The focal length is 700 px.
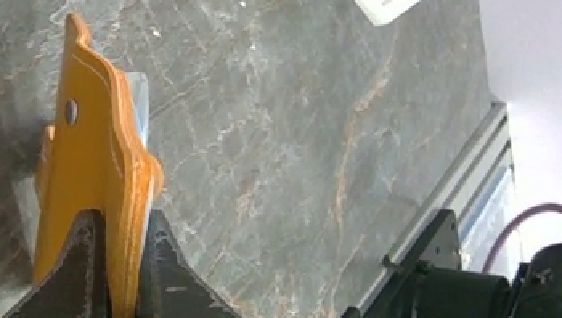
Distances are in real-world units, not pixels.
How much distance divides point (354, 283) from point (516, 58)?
1.236ft

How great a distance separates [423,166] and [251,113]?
0.252 meters

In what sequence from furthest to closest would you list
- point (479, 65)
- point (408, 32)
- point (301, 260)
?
point (479, 65) → point (408, 32) → point (301, 260)

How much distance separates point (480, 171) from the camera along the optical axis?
2.366 ft

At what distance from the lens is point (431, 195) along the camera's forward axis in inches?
24.11

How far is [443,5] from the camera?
0.626 metres

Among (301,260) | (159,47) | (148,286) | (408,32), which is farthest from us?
(408,32)

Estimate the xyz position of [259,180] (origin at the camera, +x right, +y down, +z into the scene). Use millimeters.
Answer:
(-13, 12, 381)

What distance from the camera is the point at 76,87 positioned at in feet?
0.507

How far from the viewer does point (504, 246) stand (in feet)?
2.584

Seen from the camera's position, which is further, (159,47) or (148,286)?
(159,47)

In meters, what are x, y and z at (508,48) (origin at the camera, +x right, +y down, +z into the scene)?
(0.222, -0.112, 0.757)

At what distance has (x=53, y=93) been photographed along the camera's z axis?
0.834ft

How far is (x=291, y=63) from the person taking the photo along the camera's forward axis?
1.336ft

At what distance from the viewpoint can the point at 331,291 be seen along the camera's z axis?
458 millimetres

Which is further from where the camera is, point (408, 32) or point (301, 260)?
point (408, 32)

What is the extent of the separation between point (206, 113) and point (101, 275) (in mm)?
240

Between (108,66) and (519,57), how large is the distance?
0.682 metres

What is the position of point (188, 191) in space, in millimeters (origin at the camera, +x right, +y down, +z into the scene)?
(-44, 16, 329)

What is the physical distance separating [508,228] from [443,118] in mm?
221

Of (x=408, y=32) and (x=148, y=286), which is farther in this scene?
(x=408, y=32)

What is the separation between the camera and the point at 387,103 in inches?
20.76

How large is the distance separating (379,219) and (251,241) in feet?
0.548
